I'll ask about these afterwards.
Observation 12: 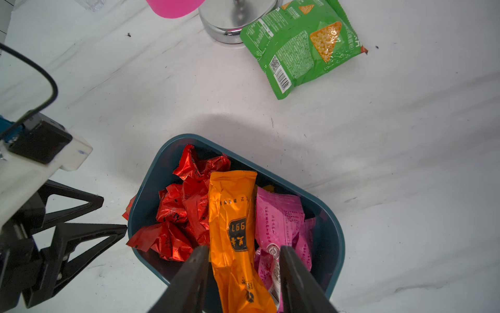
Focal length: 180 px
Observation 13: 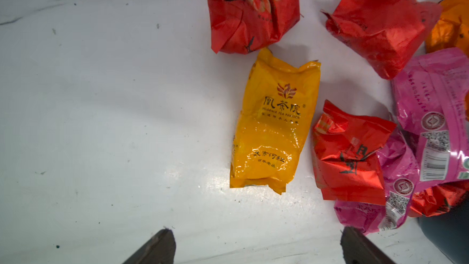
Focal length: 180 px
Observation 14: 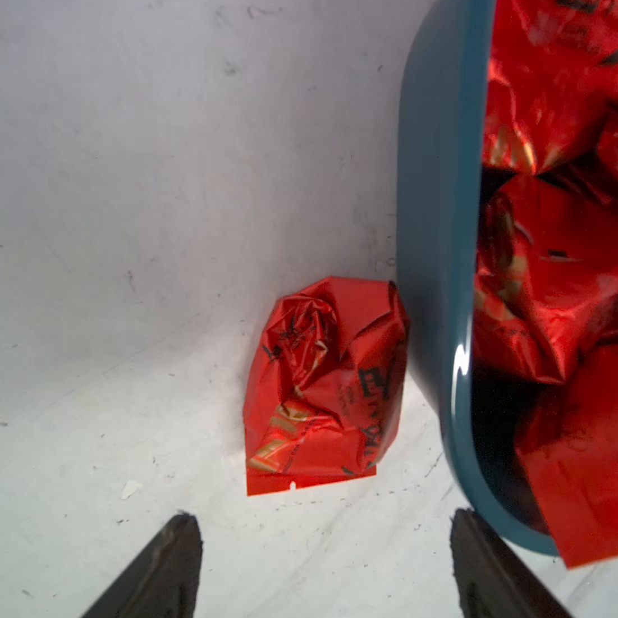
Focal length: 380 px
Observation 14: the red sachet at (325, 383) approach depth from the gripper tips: 26 mm
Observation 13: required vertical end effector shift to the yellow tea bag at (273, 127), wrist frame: Up 29 mm
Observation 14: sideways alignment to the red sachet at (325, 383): Right 6 mm
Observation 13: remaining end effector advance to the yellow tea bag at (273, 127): 62 mm
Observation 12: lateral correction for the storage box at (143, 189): Left
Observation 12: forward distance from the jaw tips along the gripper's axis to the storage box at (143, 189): 120 mm
